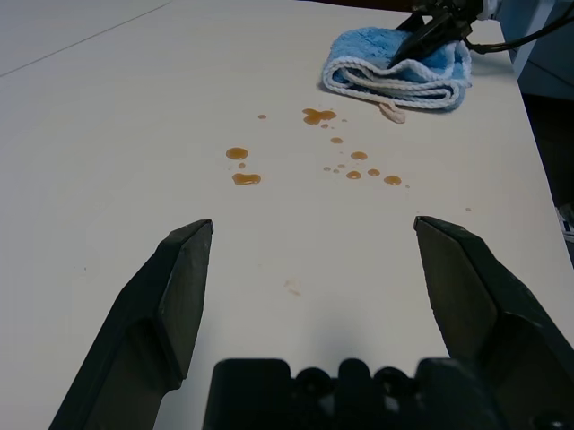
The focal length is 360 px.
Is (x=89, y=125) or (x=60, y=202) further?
(x=89, y=125)

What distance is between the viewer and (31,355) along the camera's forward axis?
0.18 m

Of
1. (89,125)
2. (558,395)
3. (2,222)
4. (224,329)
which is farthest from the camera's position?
(89,125)

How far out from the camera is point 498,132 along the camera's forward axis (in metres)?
0.38

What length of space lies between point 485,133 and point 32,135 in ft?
1.50

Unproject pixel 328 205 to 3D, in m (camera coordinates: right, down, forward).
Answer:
(0.033, -0.008, 0.284)

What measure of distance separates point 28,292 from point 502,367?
242 millimetres

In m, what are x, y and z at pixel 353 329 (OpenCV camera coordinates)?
(0.039, 0.066, 0.206)

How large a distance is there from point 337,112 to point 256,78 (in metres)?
0.13

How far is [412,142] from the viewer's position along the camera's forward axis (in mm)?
361

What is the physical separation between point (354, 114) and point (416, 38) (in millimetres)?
114

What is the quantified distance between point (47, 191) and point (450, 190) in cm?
33.1

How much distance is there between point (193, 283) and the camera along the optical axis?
4.25 inches

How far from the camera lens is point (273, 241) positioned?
253mm

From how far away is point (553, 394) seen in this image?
0.225 feet

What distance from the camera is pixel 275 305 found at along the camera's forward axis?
215 millimetres

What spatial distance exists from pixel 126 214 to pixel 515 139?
0.39 m

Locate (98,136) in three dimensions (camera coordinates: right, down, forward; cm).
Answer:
(-18.1, -7.6, 33.7)

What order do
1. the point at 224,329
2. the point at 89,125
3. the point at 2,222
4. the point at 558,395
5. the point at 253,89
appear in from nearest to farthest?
1. the point at 558,395
2. the point at 224,329
3. the point at 2,222
4. the point at 89,125
5. the point at 253,89

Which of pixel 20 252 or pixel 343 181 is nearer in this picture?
pixel 20 252

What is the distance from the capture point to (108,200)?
27.4 centimetres

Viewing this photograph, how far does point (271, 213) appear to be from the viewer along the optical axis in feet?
0.90
